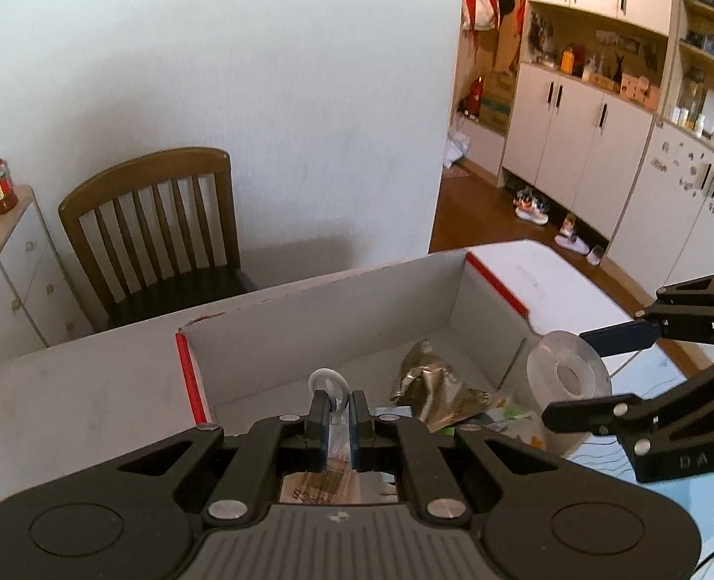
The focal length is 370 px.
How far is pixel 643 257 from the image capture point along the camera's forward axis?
1.603m

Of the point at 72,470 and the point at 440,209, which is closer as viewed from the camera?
the point at 72,470

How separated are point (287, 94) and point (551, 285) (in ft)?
2.607

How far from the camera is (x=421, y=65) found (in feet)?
3.234

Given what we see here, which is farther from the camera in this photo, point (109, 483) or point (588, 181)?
point (588, 181)

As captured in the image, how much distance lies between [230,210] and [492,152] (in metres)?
2.226

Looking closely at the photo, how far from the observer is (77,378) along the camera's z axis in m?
0.332

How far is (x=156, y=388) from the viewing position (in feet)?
1.108

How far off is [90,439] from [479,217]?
2287 millimetres

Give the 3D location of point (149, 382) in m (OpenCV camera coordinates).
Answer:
(-0.220, 0.096, 0.343)

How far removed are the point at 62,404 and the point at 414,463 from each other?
16.40 inches

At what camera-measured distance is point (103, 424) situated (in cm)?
29.6

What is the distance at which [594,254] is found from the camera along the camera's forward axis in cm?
193.1

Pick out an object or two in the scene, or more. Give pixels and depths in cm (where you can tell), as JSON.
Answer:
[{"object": "tape", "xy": [568, 377], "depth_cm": 18.7}, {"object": "crumpled foil wrapper", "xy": [434, 390], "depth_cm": 30.6}, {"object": "small white looped cord", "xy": [328, 385]}]

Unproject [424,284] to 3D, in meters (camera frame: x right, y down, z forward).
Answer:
(0.066, -0.006, 0.361)

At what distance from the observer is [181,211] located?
90.5 cm

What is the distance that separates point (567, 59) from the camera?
1782mm

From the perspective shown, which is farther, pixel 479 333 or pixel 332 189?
pixel 332 189
